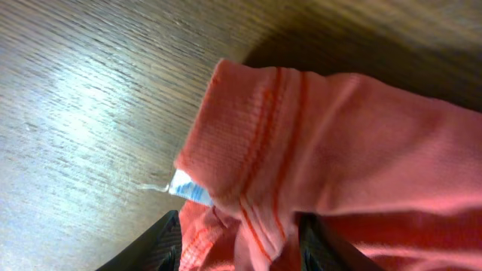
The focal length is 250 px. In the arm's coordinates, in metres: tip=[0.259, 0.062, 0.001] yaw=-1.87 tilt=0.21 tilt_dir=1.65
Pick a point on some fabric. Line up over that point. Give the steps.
Fabric: pixel (355, 151)
Going straight down, the gripper lands at: (245, 196)
Offset right in the image ≈ 0.037 m
Offset up in the image ≈ 0.033 m
Image right, in the arm's axes = (cos(yaw), sin(yaw)) = (cos(-1.87), sin(-1.87)) = (-0.295, -0.956)
Image up, in the arm's axes = (-sin(yaw), cos(yaw)) = (0.956, -0.295)
Move = offset right × image right + offset up × image up = 0.037 × (-0.295, -0.956) + 0.033 × (0.956, -0.295) = (0.021, -0.045) m
Target = tip + move = (0.259, 0.062) + (0.021, -0.045) = (0.280, 0.017) m
Distance to move = √(0.021² + (-0.045)²) = 0.050 m
Lined up already (within 0.02 m)? 0.050 ≥ 0.02, so no
